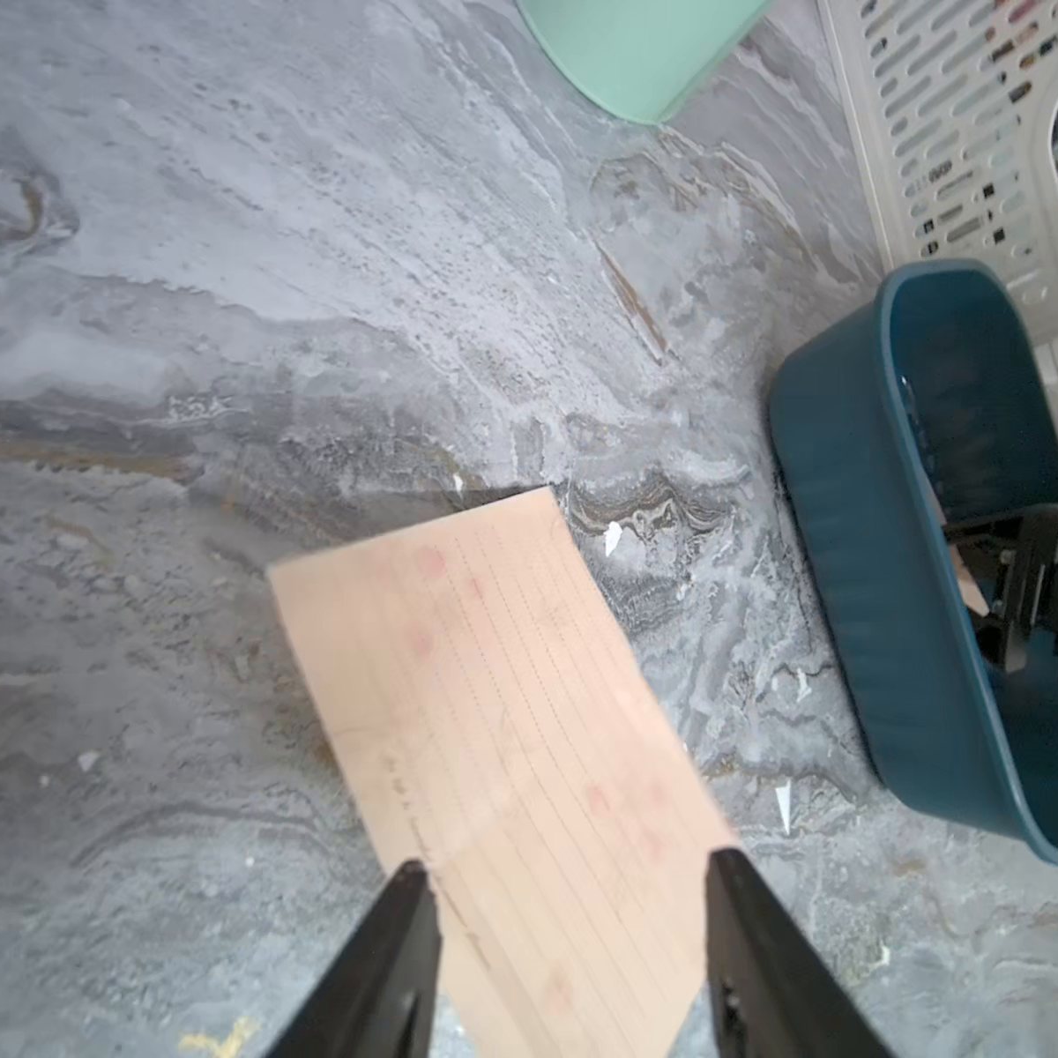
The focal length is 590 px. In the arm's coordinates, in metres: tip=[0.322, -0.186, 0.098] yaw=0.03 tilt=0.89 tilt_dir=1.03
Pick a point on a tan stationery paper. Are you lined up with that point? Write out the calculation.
Tan stationery paper: pixel (513, 758)
Where the gripper would land if lowered vertically: (407, 804)
Gap right in the image ≈ 0.033 m
Gap up in the image ≈ 0.009 m
Image right, in the arm's axes = (cos(yaw), sin(yaw)) = (cos(0.03), sin(0.03)) = (1.000, 0.030)
Image up, in the arm's axes = (-sin(yaw), cos(yaw)) = (-0.030, 1.000)
Move = gap right × image right + gap up × image up = 0.033 × (1.000, 0.030) + 0.009 × (-0.030, 1.000) = (0.033, 0.010) m
New position = tip + move = (0.322, -0.186) + (0.033, 0.010) = (0.355, -0.176) m
Distance to move = √(0.033² + 0.010²) = 0.034 m
Lined up (within 0.02 m)? 0.034 ≥ 0.02, so no
